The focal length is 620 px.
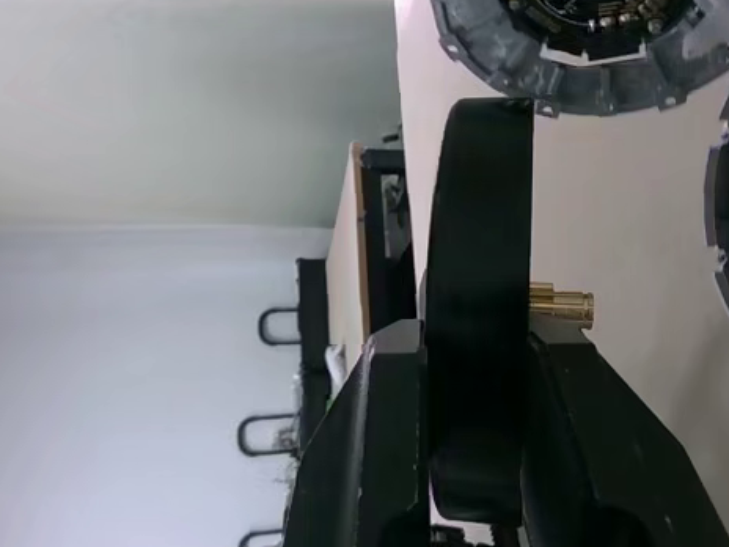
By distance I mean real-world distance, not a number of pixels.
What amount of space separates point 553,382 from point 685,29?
122 mm

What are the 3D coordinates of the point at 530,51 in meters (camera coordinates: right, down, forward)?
(0.046, -0.061, 0.167)

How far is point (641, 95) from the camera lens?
166 millimetres

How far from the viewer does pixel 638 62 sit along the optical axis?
0.527 ft

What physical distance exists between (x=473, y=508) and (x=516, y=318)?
0.03 metres

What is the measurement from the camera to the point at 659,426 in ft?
0.22

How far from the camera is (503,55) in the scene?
169 mm

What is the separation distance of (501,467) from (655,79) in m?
0.13

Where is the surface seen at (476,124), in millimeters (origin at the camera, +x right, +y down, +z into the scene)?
(17, -22, 92)

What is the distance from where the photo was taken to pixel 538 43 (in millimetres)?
165

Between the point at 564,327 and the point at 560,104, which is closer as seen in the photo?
the point at 564,327

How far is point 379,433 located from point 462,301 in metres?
0.02

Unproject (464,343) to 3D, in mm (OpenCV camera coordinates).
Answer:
(14, 9, 84)

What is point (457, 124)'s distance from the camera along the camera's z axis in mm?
93

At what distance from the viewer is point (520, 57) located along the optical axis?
0.553 ft

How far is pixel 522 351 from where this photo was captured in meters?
0.08

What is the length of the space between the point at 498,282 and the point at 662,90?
0.374ft

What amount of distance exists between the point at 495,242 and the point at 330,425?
0.109ft

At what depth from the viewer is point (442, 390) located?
0.279 ft
